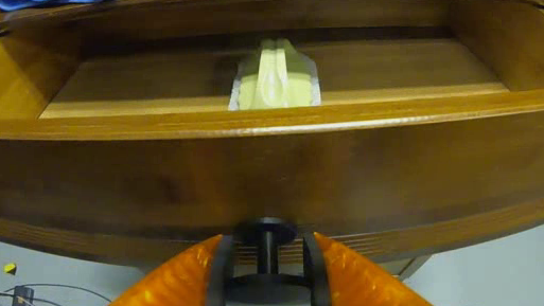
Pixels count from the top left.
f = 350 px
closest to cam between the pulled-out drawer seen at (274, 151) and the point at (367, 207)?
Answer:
the pulled-out drawer seen at (274, 151)
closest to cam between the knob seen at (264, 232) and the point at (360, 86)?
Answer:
the knob seen at (264, 232)
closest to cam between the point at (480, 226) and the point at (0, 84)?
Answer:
the point at (480, 226)
